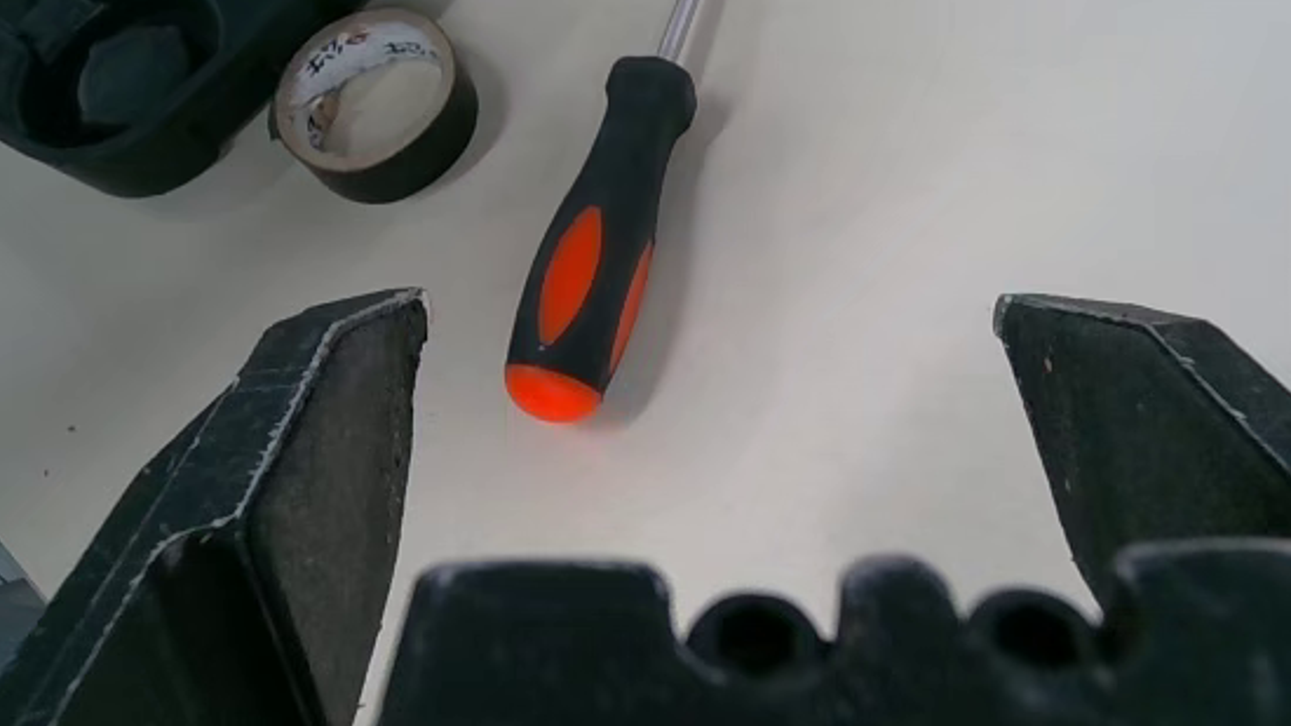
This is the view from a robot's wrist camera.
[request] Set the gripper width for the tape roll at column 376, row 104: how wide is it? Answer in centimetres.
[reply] 4.8 cm
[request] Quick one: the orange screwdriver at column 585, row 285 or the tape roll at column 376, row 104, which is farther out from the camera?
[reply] The tape roll
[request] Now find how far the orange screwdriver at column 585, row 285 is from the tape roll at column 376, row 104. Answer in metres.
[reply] 0.088 m
